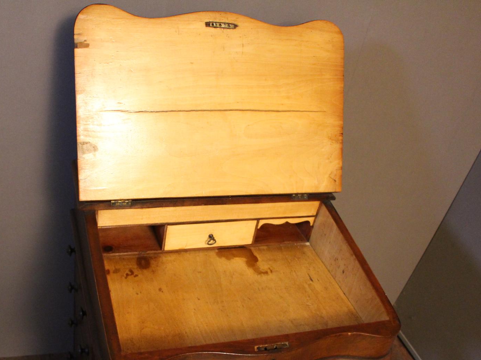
Work out how far the drawer front at [205, 233] is from the open desk lid at [206, 106].
a: 0.26 metres
b: 1.12 metres
c: 0.69 metres
d: 0.42 metres
a
Depth estimate for the desk interior compartment, please.
a: 1.33 metres
b: 2.46 metres
c: 4.56 metres
a
Next: overall length of the desk interior compartment.
a: 0.26 metres
b: 0.49 metres
c: 0.92 metres
b
how long the open desk lid is?
a: 0.50 metres
b: 0.85 metres
c: 0.30 metres
a
depth from camera for the drawer front
a: 4.89 metres
b: 2.61 metres
c: 1.39 metres
d: 0.74 metres
c
